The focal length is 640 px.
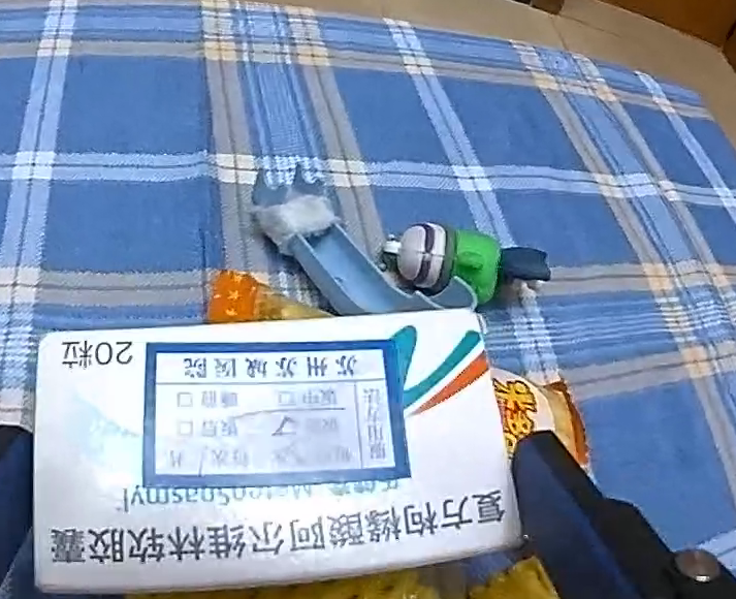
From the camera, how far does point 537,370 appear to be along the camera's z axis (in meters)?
0.19

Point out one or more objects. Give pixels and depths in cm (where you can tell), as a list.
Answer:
- white medicine box (268, 455): 10.9 cm
- grey-blue slide (347, 269): 17.9 cm
- orange snack packet (542, 419)

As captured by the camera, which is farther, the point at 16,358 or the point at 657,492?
the point at 657,492

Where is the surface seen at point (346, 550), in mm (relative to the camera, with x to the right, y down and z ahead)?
(-3, 44, 105)

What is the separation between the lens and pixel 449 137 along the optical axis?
0.786 ft

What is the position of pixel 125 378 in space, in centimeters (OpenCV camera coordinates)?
(-4.4, 1.5, 10.9)

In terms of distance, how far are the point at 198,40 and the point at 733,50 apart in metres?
2.30

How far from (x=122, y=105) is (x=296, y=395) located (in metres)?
0.14

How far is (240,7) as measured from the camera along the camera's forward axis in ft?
0.84

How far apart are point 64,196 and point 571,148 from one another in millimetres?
202

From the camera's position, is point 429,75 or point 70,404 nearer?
point 70,404

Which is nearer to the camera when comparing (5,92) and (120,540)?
(120,540)

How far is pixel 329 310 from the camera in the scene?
18.0 centimetres

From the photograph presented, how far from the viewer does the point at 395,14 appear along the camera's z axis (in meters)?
1.38

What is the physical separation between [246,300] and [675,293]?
0.17 m

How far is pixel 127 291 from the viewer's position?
0.539 ft

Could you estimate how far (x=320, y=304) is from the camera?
18.0 cm

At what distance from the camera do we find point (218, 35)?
0.24 meters
